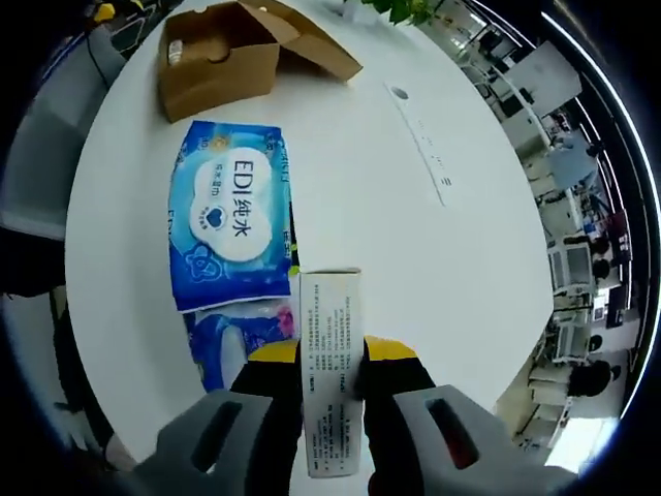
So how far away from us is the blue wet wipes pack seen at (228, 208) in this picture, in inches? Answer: 6.5
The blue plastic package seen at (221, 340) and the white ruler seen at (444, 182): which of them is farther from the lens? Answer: white ruler
